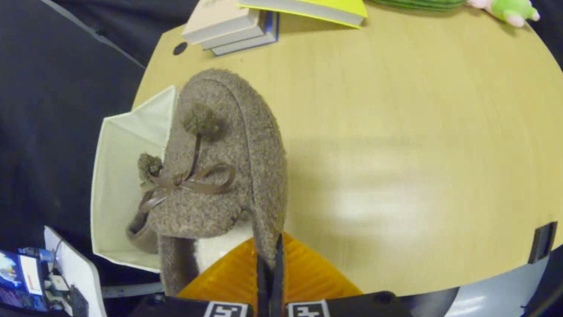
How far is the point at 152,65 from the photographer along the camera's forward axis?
2.191 feet

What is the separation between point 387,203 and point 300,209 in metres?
0.129

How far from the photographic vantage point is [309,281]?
0.097 meters

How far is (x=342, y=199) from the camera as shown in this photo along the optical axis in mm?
346

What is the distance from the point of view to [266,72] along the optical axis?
1.565 ft

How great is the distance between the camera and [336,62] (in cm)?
42.8

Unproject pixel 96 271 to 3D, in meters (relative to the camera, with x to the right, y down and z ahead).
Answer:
(-0.574, 0.425, 0.526)

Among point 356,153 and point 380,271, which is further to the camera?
point 356,153

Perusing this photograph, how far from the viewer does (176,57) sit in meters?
0.628

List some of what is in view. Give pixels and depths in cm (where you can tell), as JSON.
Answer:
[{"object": "brown fuzzy shoe", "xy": [223, 164]}, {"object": "white storage box", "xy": [120, 179], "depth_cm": 38.3}, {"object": "wooden table", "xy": [440, 149], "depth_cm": 31.4}]

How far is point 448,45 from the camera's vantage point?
1.156ft

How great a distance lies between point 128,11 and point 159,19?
0.143m

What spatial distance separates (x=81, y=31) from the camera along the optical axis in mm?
594

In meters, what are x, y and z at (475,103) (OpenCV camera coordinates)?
(0.330, -0.098, 0.308)

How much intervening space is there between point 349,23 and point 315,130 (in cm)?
27.9

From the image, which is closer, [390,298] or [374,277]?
[390,298]

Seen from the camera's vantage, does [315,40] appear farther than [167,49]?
No

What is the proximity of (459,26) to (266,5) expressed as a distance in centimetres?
42.9
